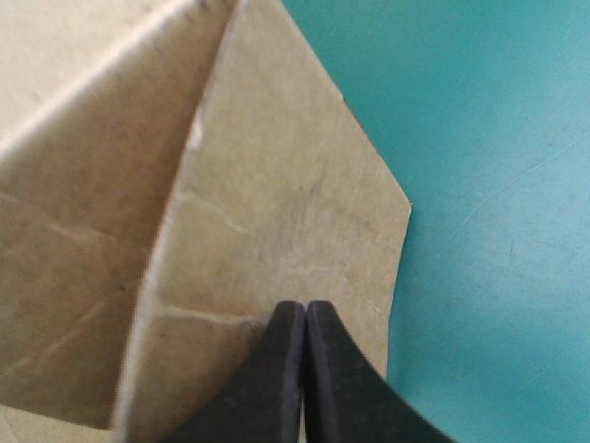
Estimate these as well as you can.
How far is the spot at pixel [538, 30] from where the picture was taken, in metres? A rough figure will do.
~0.26 metres
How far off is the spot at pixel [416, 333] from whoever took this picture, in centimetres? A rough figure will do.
~25 centimetres
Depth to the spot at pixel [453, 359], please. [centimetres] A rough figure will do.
~24 centimetres
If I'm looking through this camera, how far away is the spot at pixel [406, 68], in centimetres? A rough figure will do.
~28 centimetres
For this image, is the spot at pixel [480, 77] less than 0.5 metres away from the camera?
yep
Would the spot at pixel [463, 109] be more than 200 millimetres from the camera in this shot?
yep
